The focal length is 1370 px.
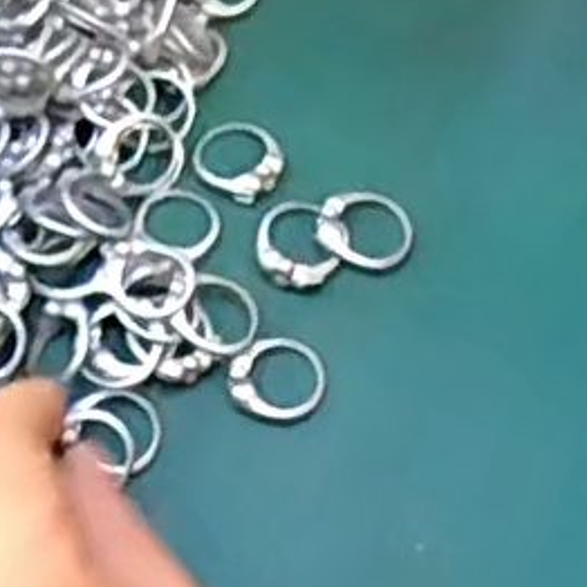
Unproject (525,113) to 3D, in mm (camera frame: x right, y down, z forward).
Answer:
(60, -47, 357)

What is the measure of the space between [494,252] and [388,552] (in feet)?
0.260

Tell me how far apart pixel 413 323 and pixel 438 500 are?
0.043 metres

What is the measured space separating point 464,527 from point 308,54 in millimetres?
131

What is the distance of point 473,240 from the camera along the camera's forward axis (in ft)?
1.120

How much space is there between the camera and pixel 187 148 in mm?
348

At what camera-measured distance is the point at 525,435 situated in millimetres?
322

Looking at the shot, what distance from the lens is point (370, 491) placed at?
0.316 metres

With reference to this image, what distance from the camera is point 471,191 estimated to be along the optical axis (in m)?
0.346

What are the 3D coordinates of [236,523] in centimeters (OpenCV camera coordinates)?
(-1.3, 5.1, 31.1)

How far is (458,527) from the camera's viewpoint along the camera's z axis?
312mm

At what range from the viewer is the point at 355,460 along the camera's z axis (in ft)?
1.046

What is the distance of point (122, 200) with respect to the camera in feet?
1.126

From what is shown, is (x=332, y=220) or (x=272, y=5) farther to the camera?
(x=272, y=5)

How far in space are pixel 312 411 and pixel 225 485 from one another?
0.027 meters

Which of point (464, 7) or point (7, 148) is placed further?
point (464, 7)

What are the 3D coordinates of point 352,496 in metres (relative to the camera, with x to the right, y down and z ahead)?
(0.013, 0.045, 0.315)

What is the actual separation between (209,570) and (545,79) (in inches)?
6.10

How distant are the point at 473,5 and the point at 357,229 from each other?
7.9 centimetres

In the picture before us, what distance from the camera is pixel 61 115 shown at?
1.117 ft

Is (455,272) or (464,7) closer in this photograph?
(455,272)
